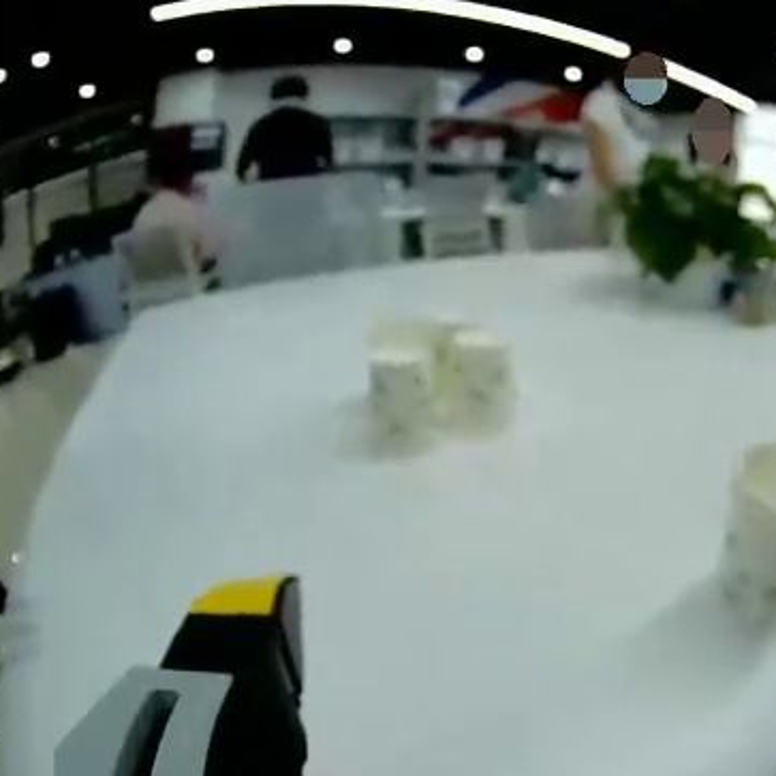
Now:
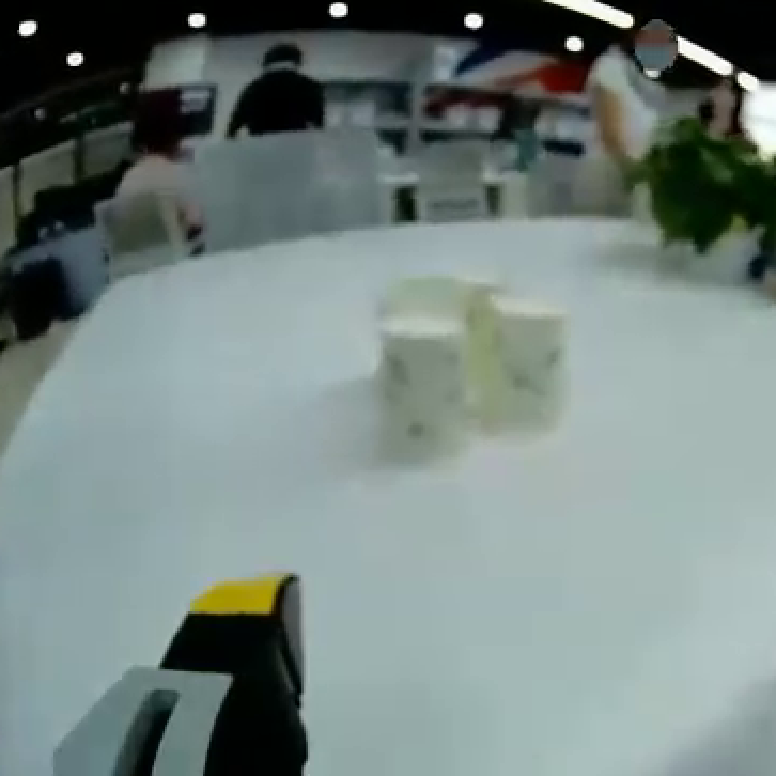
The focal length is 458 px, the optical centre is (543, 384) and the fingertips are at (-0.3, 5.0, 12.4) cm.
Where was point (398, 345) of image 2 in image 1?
[379, 370]
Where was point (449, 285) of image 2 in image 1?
[424, 324]
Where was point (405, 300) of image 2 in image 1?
[389, 336]
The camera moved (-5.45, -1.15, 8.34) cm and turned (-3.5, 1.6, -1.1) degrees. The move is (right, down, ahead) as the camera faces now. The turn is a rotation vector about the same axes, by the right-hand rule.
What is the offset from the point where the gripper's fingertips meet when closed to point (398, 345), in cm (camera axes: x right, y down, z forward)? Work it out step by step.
In image 1: (379, 370)
Lens distortion: too large to triangulate
Estimated depth ≈ 24.8 cm
Right of the camera ≈ -8.2 cm
Down from the camera ≈ -2.2 cm
From the fingertips = (right, down, depth) - fingertips = (-8.2, -2.2, 24.8) - (-0.3, 5.0, 12.4) = (-7.9, -7.2, 12.4) cm
Between the fingers? no
